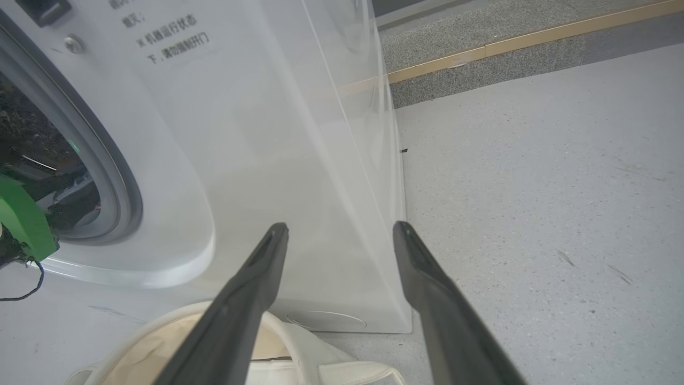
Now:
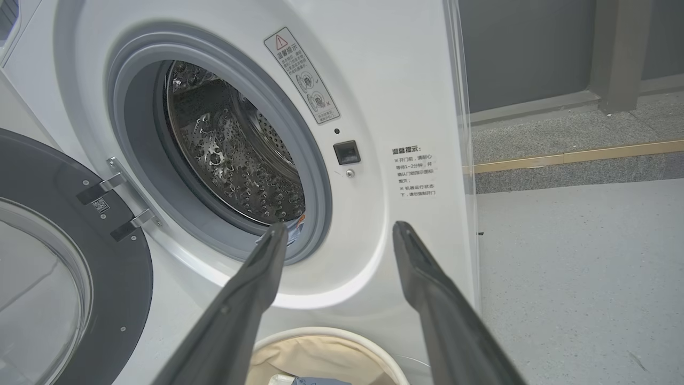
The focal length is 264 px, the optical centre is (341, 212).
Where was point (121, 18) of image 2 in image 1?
out of view
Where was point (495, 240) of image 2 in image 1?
[420, 156]
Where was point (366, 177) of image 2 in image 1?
[102, 40]
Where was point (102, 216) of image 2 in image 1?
out of view
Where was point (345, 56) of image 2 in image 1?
out of view
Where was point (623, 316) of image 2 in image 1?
[549, 213]
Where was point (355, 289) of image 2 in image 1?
[210, 249]
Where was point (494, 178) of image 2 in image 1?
[414, 86]
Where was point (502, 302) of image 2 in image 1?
[429, 221]
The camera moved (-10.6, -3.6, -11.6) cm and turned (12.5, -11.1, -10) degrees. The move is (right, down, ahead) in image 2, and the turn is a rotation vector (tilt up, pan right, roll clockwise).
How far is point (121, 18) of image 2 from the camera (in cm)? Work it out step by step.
In image 1: out of view, so can't triangulate
Depth by eye ≈ 27.5 cm
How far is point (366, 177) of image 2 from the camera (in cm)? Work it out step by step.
In image 1: (102, 40)
Lens distortion: too large to triangulate
Depth by eye ≈ 28.1 cm
